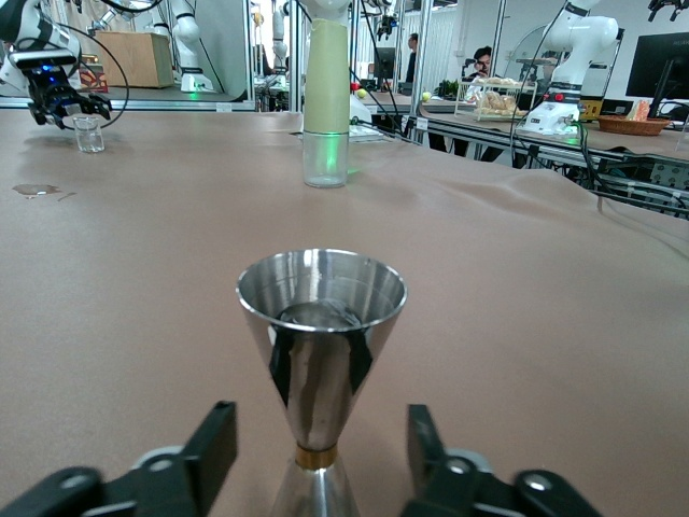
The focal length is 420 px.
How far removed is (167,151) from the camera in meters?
0.87

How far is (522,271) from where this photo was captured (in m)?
0.41

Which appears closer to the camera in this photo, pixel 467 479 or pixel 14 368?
pixel 467 479

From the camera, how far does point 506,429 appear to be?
0.721 feet

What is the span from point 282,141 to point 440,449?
103.5cm

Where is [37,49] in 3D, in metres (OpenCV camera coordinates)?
(-0.600, -0.412, 0.799)

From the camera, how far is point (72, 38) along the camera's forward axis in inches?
33.73

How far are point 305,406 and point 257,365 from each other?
0.14 metres

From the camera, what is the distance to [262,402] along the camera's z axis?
230 mm

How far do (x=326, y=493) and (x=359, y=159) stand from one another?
79.6 centimetres

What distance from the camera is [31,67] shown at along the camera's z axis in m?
0.79

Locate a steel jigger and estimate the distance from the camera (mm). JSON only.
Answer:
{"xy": [321, 355], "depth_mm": 110}

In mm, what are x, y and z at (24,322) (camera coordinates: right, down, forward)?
(-225, 41, 287)

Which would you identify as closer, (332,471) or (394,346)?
(332,471)

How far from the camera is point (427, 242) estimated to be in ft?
1.53

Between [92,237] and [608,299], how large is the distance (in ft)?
1.65

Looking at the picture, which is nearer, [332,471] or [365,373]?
[365,373]

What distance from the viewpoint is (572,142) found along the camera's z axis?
144.3 cm
